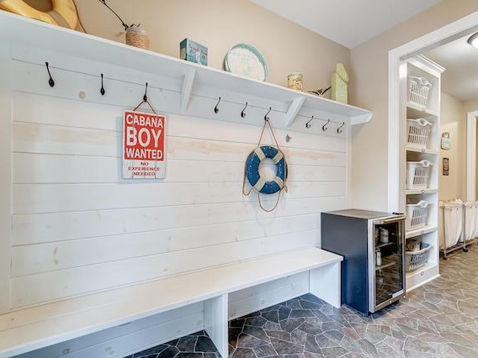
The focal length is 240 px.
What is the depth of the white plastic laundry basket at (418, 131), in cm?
248.4
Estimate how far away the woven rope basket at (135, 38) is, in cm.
128.5
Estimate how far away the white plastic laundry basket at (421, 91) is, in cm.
250.4
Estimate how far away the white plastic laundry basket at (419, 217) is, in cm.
248.4
